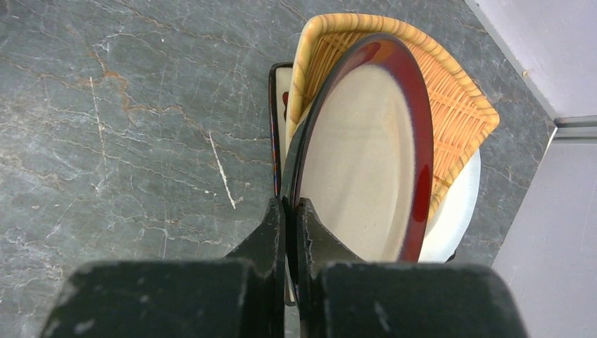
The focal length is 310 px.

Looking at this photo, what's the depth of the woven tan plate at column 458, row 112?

276 mm.

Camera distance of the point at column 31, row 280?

211 mm.

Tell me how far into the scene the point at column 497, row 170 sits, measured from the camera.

396 mm.

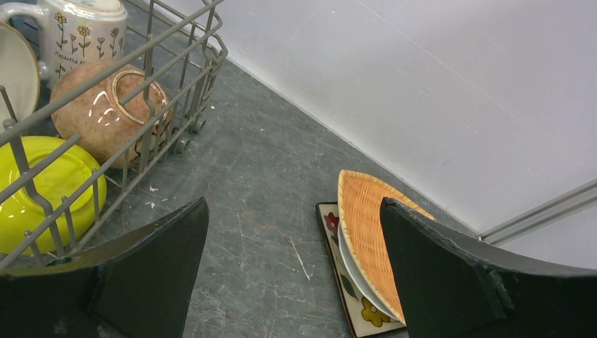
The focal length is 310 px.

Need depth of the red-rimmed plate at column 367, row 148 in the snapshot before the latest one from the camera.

214 mm.

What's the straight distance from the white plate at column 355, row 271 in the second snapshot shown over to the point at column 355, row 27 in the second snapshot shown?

427 mm.

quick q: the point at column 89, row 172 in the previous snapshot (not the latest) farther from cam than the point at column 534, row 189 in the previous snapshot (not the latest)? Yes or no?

No.

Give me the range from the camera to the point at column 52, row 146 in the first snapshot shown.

209 mm.

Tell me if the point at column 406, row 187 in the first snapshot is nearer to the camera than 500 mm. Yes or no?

Yes.

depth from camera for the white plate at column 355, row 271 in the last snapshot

415 mm.

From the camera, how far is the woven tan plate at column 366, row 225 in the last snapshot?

489 mm.

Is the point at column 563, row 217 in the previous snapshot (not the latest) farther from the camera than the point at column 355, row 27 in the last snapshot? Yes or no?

No.

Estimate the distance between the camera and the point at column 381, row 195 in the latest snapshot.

519 mm.

